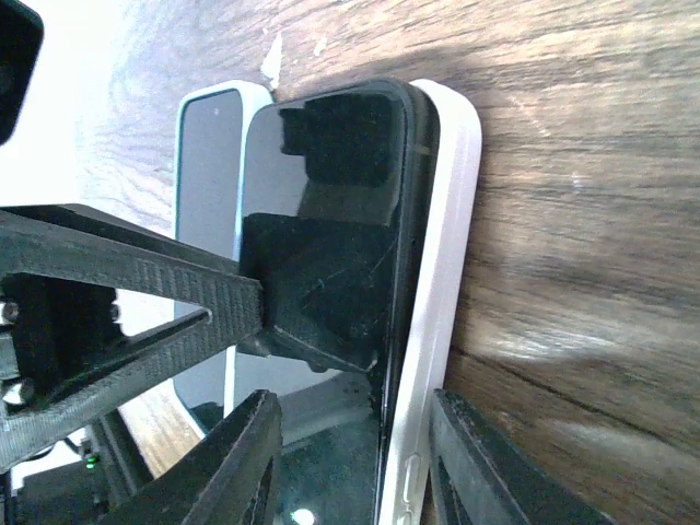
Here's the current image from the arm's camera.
Estimate depth: the spot at [372, 242]. [centimetres]
9.3
Range to the spot at [506, 218] (centimetres)?
8.9
Is it the spot at [94, 112] or the spot at [435, 280] that's closer to the camera?
spot at [435, 280]
